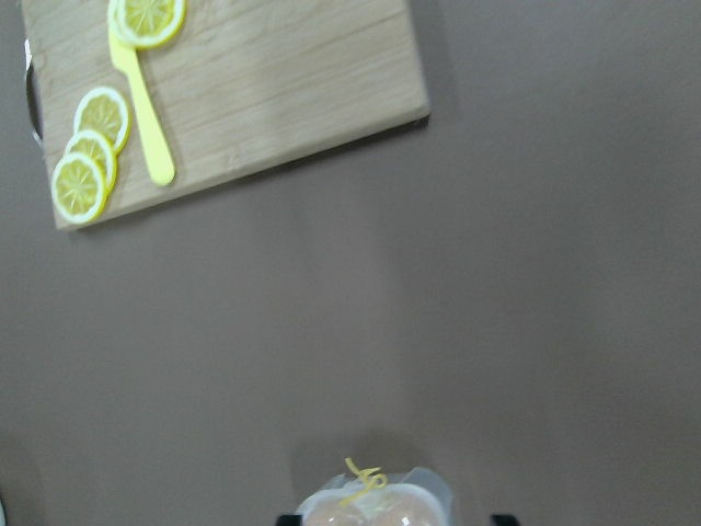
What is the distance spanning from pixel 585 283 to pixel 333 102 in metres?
0.198

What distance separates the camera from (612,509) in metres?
0.301

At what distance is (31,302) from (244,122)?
0.927 ft

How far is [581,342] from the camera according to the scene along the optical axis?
0.306 m

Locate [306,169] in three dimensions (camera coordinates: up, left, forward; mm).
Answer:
(67, 33, 369)

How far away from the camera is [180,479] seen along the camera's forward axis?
0.414m

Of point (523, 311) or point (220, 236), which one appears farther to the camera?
point (220, 236)

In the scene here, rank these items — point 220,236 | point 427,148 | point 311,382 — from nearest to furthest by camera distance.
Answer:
1. point 427,148
2. point 311,382
3. point 220,236

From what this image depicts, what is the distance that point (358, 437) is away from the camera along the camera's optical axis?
358 mm

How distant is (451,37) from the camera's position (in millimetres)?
330

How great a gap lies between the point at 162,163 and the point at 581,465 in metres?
0.355

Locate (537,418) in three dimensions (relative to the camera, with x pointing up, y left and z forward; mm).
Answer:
(-98, -115, 316)

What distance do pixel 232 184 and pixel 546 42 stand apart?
23.8 cm

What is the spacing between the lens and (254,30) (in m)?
0.363

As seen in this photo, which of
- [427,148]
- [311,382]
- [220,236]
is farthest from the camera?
[220,236]

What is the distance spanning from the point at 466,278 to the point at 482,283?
0.011 meters

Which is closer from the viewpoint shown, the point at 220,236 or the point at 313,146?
the point at 313,146

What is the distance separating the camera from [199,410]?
0.406 metres

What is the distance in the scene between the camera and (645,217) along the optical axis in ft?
0.961

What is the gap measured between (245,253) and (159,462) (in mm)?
194

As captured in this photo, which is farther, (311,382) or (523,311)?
(311,382)

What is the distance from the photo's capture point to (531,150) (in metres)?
0.314

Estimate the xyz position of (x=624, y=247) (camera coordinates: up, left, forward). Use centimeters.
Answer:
(0.8, -16.0, 29.7)
